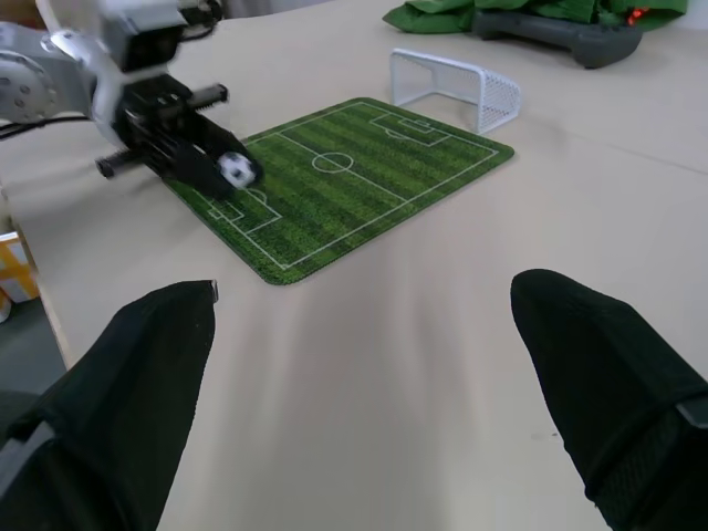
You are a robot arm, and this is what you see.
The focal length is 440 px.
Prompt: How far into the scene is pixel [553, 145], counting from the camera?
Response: About 15 inches.

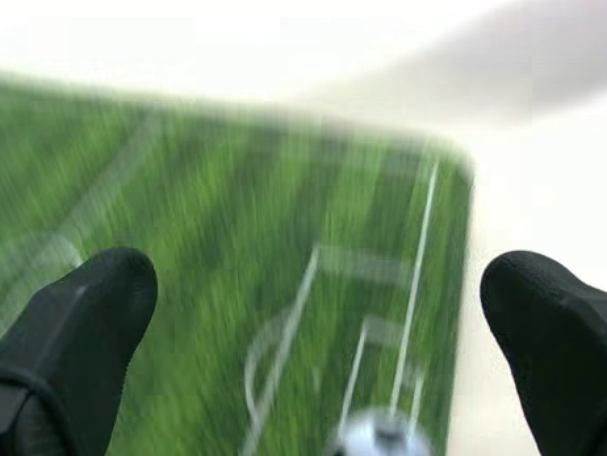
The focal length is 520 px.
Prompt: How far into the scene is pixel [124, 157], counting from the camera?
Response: About 8 inches.

